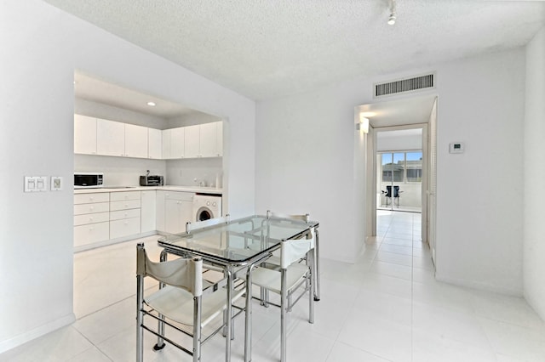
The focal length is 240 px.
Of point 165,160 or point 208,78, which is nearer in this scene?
point 208,78

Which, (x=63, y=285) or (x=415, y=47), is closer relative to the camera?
(x=63, y=285)

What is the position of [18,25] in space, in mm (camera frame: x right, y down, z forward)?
(-1771, -1089, 1672)

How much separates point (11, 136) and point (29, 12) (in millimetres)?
906

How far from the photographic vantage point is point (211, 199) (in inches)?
155

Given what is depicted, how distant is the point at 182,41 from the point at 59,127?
1.30m

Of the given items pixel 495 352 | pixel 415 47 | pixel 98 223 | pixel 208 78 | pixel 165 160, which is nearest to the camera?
pixel 495 352

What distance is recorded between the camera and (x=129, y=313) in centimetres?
208

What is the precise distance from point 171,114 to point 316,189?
141 inches

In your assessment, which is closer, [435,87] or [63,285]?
[63,285]

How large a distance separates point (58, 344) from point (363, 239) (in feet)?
12.1

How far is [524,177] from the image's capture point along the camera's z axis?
237cm

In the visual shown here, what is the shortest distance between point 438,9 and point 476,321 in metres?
2.51

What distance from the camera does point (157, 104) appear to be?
4.45 m

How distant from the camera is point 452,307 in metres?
2.20

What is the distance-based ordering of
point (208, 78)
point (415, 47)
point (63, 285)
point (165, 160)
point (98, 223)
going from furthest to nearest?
point (165, 160), point (98, 223), point (208, 78), point (415, 47), point (63, 285)

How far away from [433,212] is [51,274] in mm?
4046

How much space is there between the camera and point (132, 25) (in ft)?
6.81

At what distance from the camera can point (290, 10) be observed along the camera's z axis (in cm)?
186

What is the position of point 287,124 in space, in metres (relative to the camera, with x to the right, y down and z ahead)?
(0.24, -0.91, 3.84)

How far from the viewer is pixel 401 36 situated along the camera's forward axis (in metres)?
2.20

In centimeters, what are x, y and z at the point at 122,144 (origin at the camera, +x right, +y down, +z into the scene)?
(-280, -69, 447)

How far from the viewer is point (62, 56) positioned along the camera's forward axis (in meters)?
1.89
